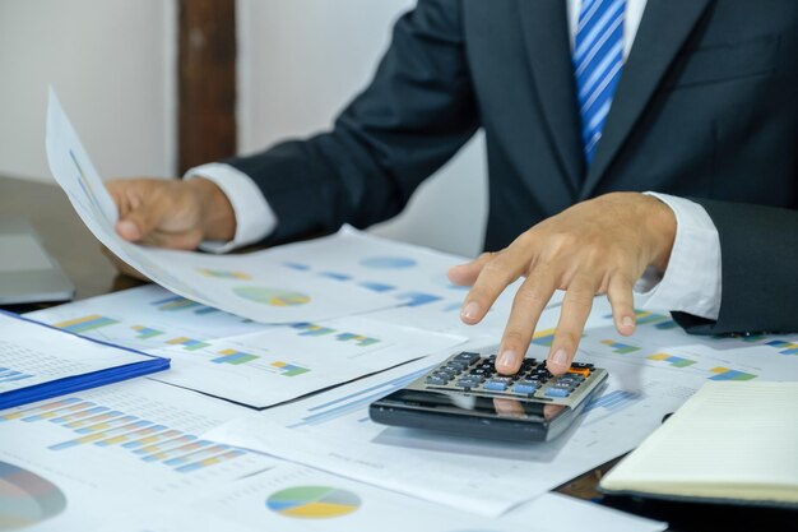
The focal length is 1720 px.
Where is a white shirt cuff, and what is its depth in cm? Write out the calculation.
Location: (686, 266)
Edge pixels: (680, 310), (695, 203)
Apparent size = √((695 - 680)² + (310 - 203)²) = 108 px
Actual size ≈ 8.1 cm
Depth = focal length · actual size / apparent size = 1720 · 8.1 / 108 = 129.0 cm
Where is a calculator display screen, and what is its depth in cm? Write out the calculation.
Location: (476, 405)
Edge pixels: (383, 399), (566, 408)
Apparent size = √((566 - 383)² + (408 - 399)²) = 183 px
Actual size ≈ 10.8 cm
Depth = focal length · actual size / apparent size = 1720 · 10.8 / 183 = 101.5 cm
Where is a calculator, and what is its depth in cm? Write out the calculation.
Location: (491, 399)
Edge pixels: (371, 405), (601, 387)
Apparent size = √((601 - 371)² + (405 - 387)²) = 231 px
Actual size ≈ 13.6 cm
Depth = focal length · actual size / apparent size = 1720 · 13.6 / 231 = 101.3 cm
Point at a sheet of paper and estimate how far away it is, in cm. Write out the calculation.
Location: (242, 343)
Edge pixels: (32, 317), (464, 339)
Apparent size = √((464 - 32)² + (339 - 317)²) = 433 px
Actual size ≈ 30.7 cm
Depth = focal length · actual size / apparent size = 1720 · 30.7 / 433 = 121.9 cm
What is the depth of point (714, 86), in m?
1.607
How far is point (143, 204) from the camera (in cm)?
152.3
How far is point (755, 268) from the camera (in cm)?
130.5
